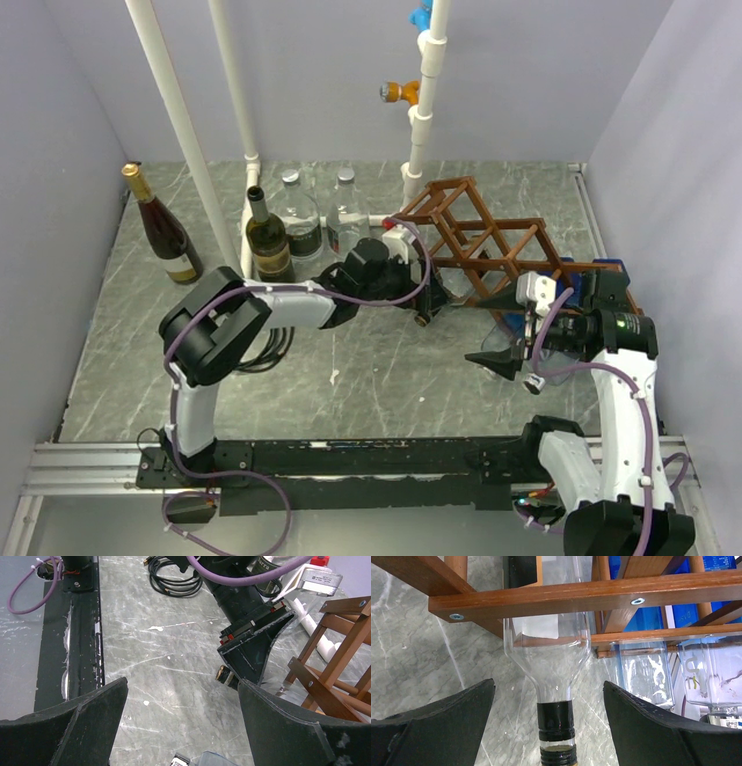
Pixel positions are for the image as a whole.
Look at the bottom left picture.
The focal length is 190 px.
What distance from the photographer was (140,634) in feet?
1.418

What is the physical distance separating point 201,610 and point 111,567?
0.949 ft

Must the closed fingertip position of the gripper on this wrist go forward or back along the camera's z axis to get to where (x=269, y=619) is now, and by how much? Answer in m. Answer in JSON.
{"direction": "forward", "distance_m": 0.088}

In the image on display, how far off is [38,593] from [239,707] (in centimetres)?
53.7

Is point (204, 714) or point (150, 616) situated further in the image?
point (150, 616)

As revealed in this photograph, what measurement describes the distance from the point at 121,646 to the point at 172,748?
0.234 meters

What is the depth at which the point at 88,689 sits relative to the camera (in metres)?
0.361

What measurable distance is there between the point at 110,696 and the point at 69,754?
43 millimetres

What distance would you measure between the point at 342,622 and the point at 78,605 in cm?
53.2

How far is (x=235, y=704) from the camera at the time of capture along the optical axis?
37.4 centimetres

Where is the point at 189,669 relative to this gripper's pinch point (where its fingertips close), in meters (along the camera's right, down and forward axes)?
(0.006, 0.002, 0.251)

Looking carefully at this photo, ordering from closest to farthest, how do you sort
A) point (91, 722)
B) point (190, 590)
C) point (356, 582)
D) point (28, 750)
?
point (28, 750) < point (91, 722) < point (190, 590) < point (356, 582)

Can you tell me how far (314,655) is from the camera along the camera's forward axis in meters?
0.449

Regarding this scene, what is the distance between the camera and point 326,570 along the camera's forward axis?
0.221 meters

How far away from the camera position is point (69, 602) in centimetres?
45.2

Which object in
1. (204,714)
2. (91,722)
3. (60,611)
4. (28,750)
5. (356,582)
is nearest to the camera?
(28,750)

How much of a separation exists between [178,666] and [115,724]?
278 mm

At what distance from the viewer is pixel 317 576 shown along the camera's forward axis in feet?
0.719

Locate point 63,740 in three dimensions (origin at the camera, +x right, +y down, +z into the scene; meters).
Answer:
(-0.051, 0.032, 0.076)

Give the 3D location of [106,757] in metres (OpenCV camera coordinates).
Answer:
(-0.050, 0.059, 0.114)

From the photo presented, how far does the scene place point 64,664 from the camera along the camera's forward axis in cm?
37.5

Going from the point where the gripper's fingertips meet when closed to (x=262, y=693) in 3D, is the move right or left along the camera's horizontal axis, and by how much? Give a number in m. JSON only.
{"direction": "right", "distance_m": 0.048}

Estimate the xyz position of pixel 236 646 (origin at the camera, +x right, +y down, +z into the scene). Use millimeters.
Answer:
(60, -17, 238)

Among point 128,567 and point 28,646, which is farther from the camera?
point 128,567

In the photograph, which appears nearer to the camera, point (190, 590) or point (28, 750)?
point (28, 750)

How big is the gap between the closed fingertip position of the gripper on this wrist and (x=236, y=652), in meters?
0.121

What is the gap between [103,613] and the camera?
0.452 m
